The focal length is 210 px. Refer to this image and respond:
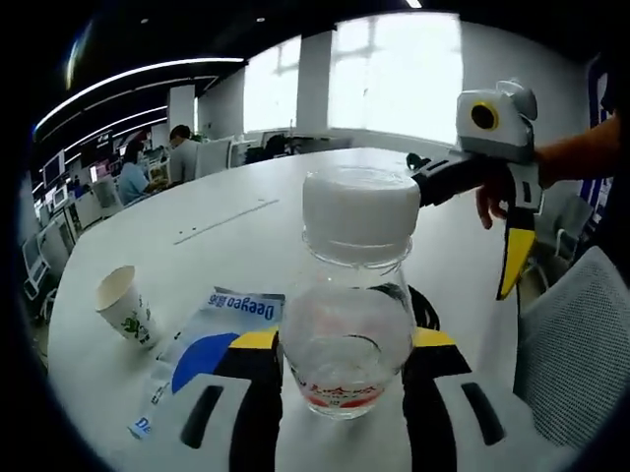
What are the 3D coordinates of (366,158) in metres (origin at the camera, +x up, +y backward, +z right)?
(0.495, -1.153, 0.184)

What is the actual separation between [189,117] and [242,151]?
3.134 meters

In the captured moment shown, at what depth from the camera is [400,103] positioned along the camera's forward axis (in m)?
1.957

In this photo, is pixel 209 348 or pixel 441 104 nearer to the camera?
pixel 209 348

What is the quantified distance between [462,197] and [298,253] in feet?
2.132

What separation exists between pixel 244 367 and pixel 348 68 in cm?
308.8

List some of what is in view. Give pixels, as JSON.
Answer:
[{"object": "grey mesh chair", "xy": [577, 355]}]

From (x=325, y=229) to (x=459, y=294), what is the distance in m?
0.272

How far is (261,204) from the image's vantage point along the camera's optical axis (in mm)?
502

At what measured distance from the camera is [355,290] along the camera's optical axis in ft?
0.210

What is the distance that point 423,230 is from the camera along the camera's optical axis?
0.409m

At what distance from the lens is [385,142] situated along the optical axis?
7.440 ft

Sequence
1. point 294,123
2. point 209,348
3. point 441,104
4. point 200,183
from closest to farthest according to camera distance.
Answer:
point 209,348, point 200,183, point 441,104, point 294,123

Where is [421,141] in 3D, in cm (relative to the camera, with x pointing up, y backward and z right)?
(114.7, -201.1, 97.3)

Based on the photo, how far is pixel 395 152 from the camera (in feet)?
5.144

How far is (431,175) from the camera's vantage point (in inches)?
6.98

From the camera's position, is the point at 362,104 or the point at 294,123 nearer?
the point at 362,104

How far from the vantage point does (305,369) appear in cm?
7.2
